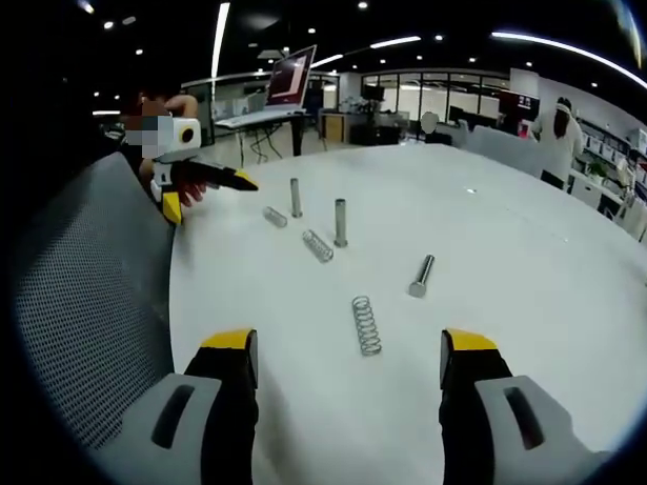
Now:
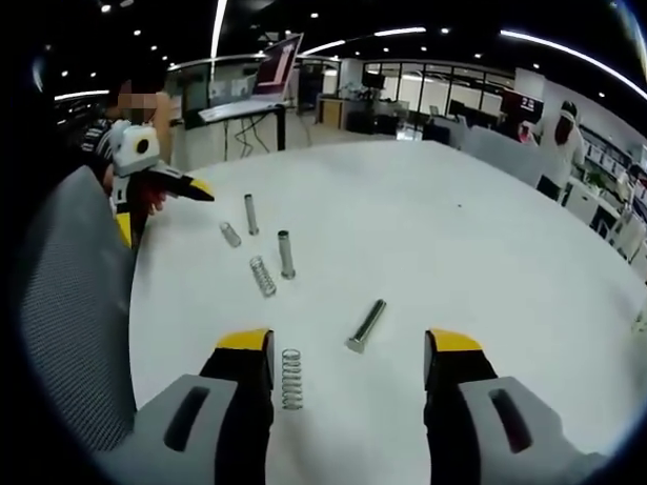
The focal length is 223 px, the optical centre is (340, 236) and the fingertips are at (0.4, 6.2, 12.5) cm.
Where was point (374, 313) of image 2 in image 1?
[427, 265]
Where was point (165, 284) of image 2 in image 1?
[211, 263]
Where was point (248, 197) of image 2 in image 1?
[294, 181]
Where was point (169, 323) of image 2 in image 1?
[220, 296]
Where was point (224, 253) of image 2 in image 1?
[269, 233]
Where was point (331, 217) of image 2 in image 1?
[365, 202]
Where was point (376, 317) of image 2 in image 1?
[428, 268]
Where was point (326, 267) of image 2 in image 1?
[372, 238]
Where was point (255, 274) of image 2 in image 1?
[308, 245]
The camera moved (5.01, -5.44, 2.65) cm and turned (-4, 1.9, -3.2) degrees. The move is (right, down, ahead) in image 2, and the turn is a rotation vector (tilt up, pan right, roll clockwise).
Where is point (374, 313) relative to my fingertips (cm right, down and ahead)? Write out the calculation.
Match in image 1: (427, 265)
Lens distortion: small
Without the rotation = (427, 265) rotated by (4, -1.9, 3.2) degrees = (417, 254)
Shift in y = 254 - 313 = -59 px
Pixels from centre = 254 - 236 = 18 px
Depth = (focal length * move down - pixels from centre * move ahead) / shift = (223 * (-5.44) - 18 * 2.65) / (-59) = (-1213.12 - 47.7) / (-59) = -1260.82 / (-59) = 21.4 cm
Right of the camera: about 3.4 cm
Down from the camera: about 7.7 cm
From the fingertips = (right, down, depth) - fingertips = (3.4, 7.7, 21.4) - (0.4, 6.2, 12.5) = (3.0, 1.5, 8.9) cm
If I closed now, would that point be between the fingertips? no
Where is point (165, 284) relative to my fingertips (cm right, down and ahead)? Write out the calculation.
Match in image 1: (211, 263)
Lens distortion: too large to triangulate
Depth by eye: about 21.5 cm
Right of the camera: about -22.2 cm
Down from the camera: about 6.1 cm
From the fingertips = (right, down, depth) - fingertips = (-22.2, 6.1, 21.5) - (0.4, 6.2, 12.5) = (-22.6, -0.1, 9.0) cm
If I closed now, would that point be between the fingertips? no
